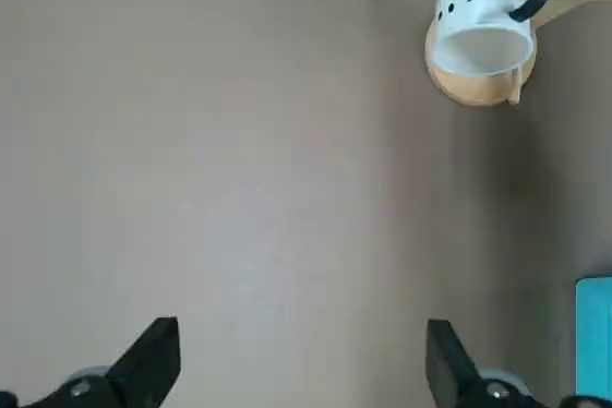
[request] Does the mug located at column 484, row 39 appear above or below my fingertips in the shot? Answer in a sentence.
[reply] The mug located at column 484, row 39 appears above the fingertips in the shot.
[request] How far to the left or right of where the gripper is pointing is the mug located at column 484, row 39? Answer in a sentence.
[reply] Lining my fingers up with the mug located at column 484, row 39 takes a sideways move of 14.9 cm right.
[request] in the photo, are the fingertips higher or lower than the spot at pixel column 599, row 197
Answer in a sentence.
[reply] In the photo, the fingertips appear lower than the spot at pixel column 599, row 197.
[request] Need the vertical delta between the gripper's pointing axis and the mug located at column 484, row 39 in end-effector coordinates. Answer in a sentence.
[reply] The vertical component of the mug located at column 484, row 39's offset from the gripper axis, in the wrist image, is 15.7 cm up.
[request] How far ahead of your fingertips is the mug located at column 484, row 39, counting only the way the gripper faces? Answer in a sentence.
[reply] The along-axis distance from the fingertips to the mug located at column 484, row 39 works out to 25.7 cm.
